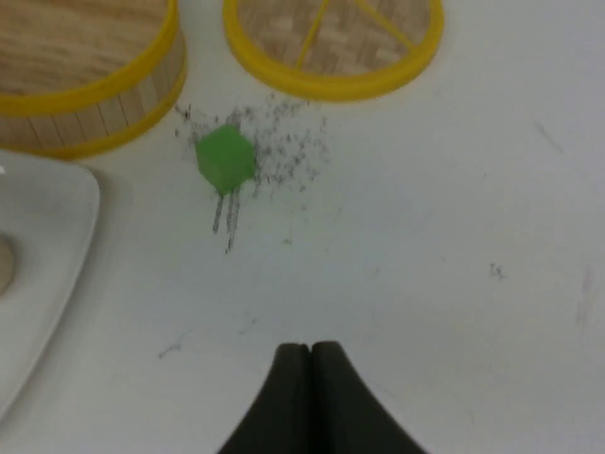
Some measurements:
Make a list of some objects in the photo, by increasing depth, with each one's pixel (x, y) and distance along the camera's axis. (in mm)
1. green block: [226, 159]; 443 mm
2. yellow round object: [330, 50]; 523 mm

